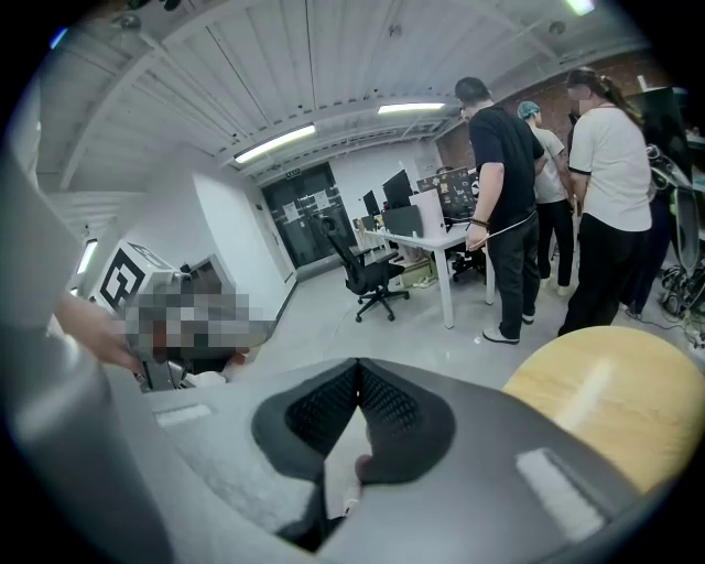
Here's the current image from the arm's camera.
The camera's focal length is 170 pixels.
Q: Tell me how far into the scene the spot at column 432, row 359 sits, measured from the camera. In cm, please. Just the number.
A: 107.2
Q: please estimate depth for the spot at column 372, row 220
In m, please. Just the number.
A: 2.299
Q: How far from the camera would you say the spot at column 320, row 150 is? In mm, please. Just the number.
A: 3298
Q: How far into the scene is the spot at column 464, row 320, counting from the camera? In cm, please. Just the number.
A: 127.6
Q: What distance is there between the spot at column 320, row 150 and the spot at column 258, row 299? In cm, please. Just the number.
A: 351.7
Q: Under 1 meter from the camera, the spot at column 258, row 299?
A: nope
